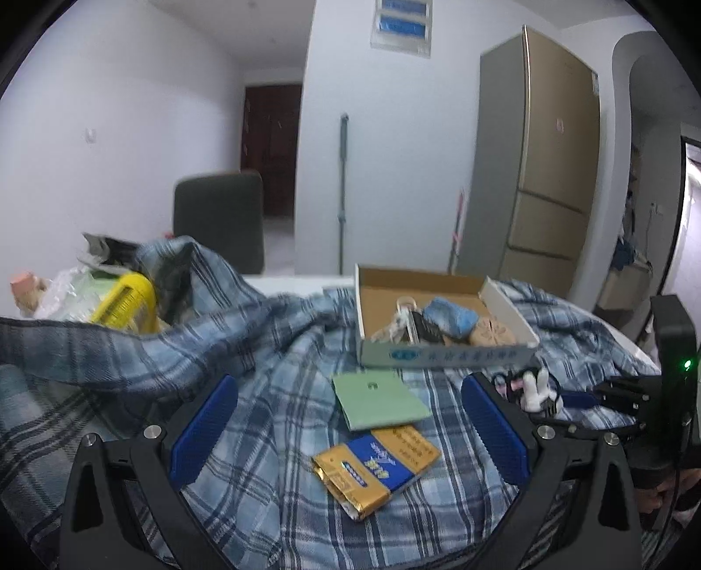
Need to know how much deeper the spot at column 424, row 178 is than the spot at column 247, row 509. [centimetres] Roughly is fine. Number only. 119
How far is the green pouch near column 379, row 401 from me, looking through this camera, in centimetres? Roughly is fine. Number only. 22
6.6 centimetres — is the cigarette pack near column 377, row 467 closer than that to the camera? no
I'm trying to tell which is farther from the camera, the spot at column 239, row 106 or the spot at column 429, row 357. spot at column 239, row 106
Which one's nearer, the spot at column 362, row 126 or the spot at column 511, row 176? spot at column 511, row 176
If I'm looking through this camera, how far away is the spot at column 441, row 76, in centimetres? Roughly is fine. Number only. 103
